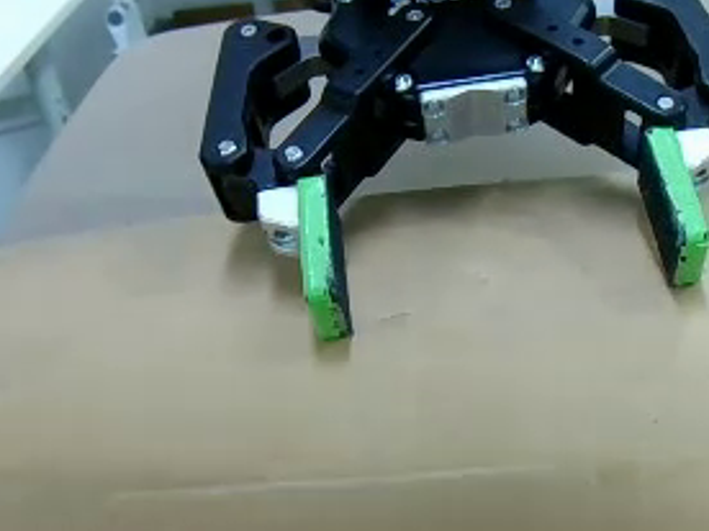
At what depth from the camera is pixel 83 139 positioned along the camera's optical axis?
0.624 m

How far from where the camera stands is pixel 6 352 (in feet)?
0.810

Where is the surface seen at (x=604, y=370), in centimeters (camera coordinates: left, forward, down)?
(-5.5, 20.0, 2.3)

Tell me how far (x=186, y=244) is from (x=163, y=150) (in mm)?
311

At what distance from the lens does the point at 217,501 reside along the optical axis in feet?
0.614

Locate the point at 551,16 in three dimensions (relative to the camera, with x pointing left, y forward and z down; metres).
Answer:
(-0.055, 0.260, -0.073)

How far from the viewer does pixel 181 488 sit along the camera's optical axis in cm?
19.2

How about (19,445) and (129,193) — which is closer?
(19,445)

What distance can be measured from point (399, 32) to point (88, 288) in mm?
119

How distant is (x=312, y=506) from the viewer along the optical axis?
0.596 ft

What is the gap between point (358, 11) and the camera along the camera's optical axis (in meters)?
0.271

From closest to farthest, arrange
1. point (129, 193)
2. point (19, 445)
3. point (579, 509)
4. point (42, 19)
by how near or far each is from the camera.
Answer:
1. point (579, 509)
2. point (19, 445)
3. point (129, 193)
4. point (42, 19)

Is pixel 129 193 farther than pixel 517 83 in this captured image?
Yes

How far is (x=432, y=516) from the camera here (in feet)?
0.568

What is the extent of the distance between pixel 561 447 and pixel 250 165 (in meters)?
0.117

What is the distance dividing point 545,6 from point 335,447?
0.146 metres

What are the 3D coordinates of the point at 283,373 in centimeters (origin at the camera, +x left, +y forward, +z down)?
(1.8, 22.8, 2.6)

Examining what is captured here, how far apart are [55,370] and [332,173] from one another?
9.1 centimetres

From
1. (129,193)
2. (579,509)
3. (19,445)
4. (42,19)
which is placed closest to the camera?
(579,509)

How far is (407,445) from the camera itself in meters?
0.191

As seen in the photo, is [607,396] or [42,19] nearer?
[607,396]

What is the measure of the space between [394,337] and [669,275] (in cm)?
7.4

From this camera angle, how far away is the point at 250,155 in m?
0.251
